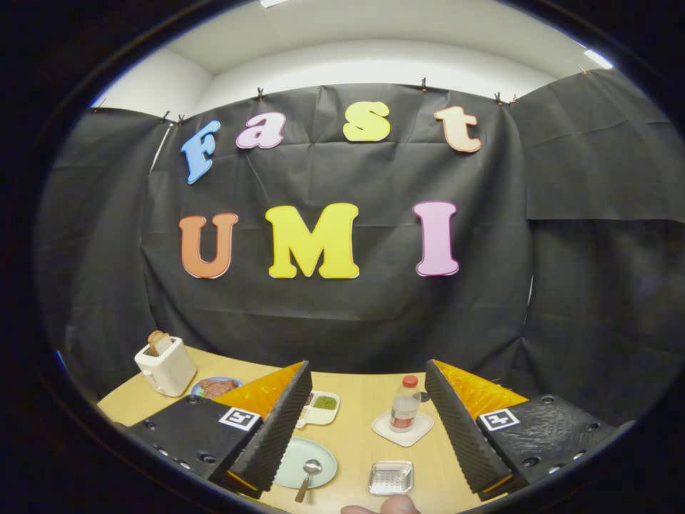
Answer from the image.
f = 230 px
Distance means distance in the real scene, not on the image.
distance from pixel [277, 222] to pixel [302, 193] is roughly 5.9 inches
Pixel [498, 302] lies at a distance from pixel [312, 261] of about 28.4 inches.
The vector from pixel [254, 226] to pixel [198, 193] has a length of 14.3 inches.
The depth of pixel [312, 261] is 31.8 inches.
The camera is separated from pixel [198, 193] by 32.4 inches.
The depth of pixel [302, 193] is 31.5 inches.
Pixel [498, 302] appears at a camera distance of 28.0 inches.
